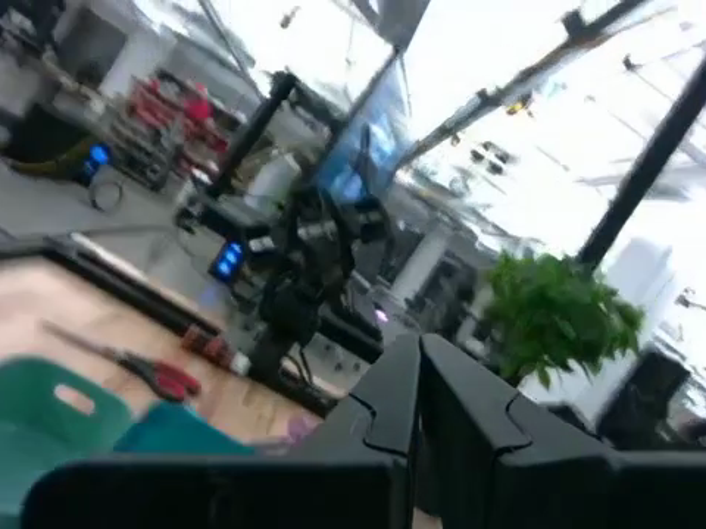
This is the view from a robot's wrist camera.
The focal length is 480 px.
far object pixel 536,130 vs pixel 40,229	Pixel 536,130.
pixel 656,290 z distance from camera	3.40 m.
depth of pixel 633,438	0.78 m.
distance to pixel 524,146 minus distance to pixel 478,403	4.31 m.
